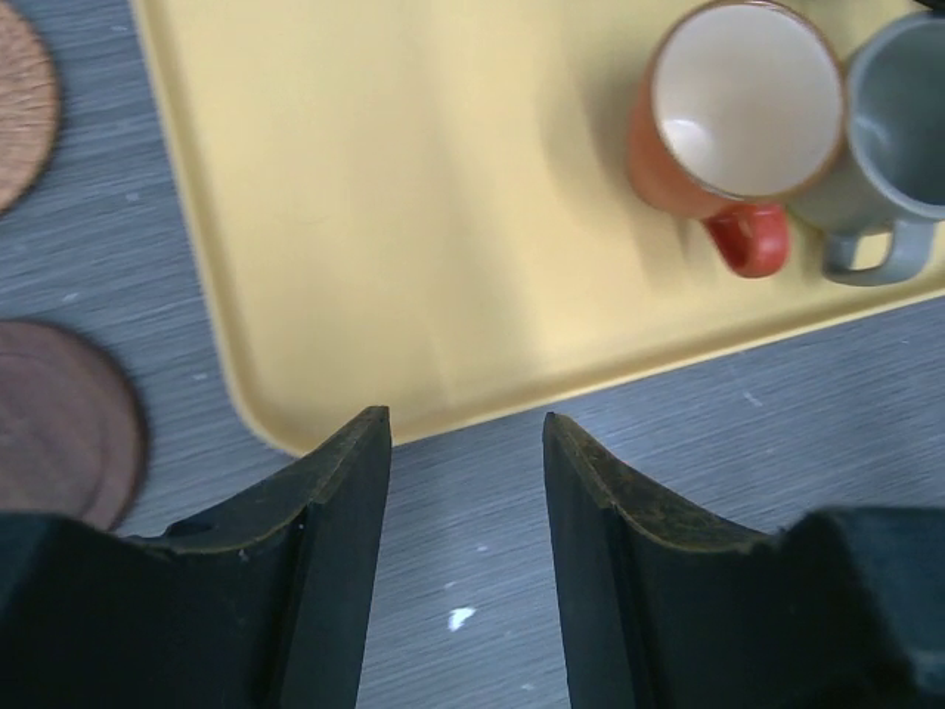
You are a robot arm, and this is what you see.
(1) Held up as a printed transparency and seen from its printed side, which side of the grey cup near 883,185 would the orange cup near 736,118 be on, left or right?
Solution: Left.
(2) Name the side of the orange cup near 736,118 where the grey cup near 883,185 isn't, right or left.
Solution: Left.
